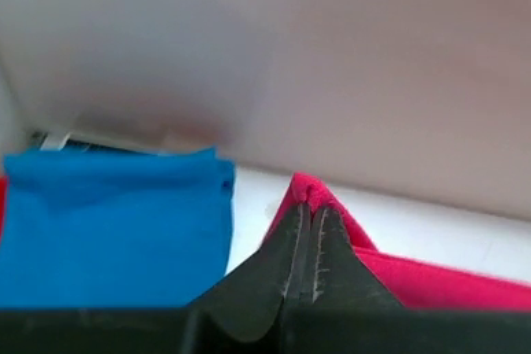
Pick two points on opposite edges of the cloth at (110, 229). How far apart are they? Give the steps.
Actual size ≈ 22.0 cm
Opposite edges: (3, 229), (231, 229)
Apparent size = 231 - 3 = 228 px
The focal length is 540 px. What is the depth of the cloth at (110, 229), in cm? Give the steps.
Distance from the camera = focal length × actual size / apparent size = 540 × 22.0 / 228 = 52.1 cm
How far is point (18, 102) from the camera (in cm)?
62.0
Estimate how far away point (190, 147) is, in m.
0.67
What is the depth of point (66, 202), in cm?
54.3
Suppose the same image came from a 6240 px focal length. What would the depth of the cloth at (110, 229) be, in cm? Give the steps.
Distance from the camera = focal length × actual size / apparent size = 6240 × 22.0 / 228 = 602.1 cm
